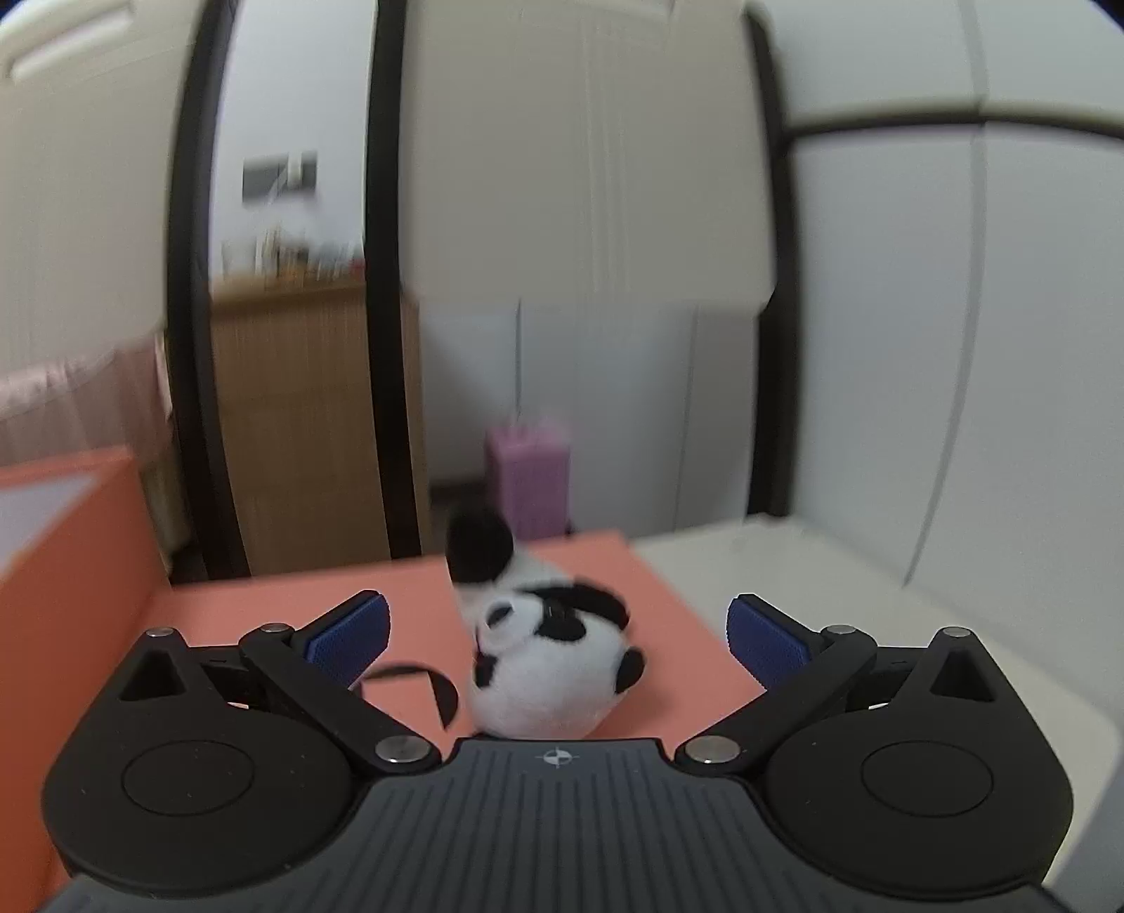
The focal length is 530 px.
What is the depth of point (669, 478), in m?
0.68
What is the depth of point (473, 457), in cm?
131.0
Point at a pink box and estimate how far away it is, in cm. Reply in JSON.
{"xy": [525, 458], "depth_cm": 101.4}
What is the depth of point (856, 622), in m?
0.30
